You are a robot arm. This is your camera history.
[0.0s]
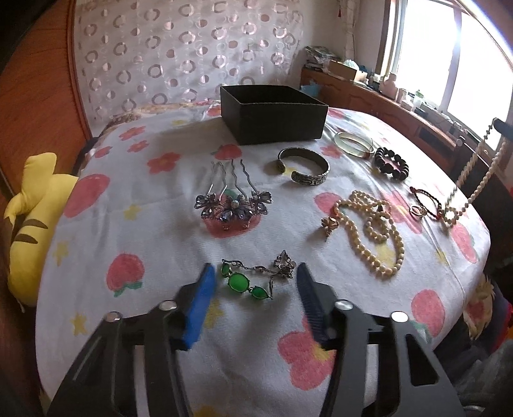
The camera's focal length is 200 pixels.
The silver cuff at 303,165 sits 22.0 cm from the camera.
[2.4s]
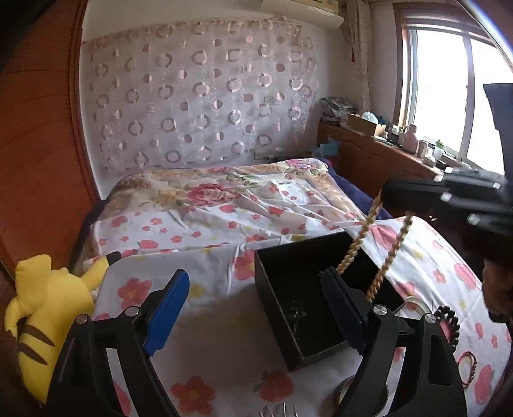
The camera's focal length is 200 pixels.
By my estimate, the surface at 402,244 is 30.2 cm from the camera.
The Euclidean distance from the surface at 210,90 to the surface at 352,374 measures 197.2 cm.
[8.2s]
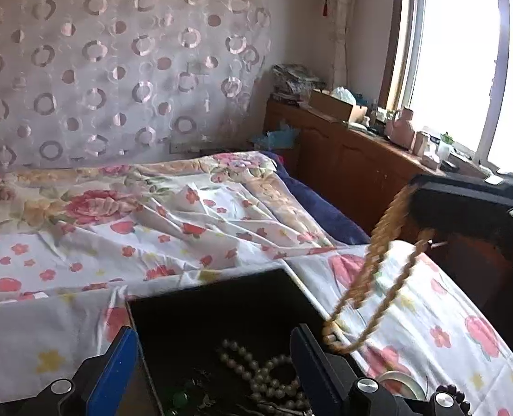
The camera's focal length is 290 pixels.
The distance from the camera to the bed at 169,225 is 78.5 cm.
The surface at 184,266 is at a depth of 61.9 cm.
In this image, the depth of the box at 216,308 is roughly 20.5 cm.
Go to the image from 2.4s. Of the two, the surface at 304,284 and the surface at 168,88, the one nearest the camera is the surface at 304,284.
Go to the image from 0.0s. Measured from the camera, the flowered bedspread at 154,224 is 15.1 cm away.
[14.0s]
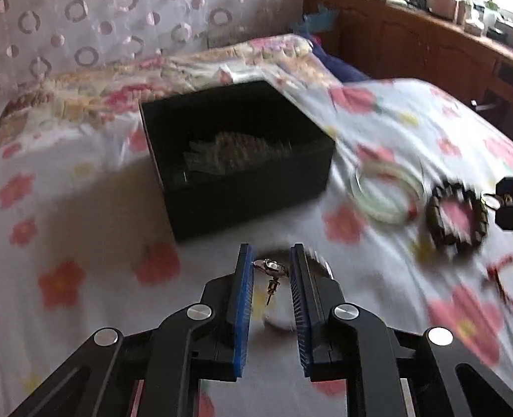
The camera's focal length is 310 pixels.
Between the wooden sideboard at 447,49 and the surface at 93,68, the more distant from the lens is the surface at 93,68.
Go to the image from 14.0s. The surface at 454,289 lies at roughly 18.5 cm from the camera.
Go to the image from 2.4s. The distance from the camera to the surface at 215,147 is 183.9 cm.
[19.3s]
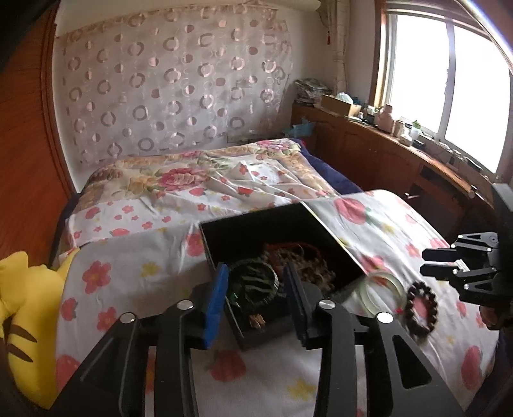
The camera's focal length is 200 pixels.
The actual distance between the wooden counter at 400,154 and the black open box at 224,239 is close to 139.1 cm.
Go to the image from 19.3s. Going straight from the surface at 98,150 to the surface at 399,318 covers 221.1 cm.
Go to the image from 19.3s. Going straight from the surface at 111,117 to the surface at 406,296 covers 211.3 cm.
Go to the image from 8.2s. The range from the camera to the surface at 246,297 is 21.6 cm.
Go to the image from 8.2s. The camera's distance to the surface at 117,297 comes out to 23.2 cm.
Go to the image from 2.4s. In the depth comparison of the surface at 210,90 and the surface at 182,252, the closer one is the surface at 182,252.
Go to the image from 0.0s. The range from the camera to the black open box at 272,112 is 21.5 cm.
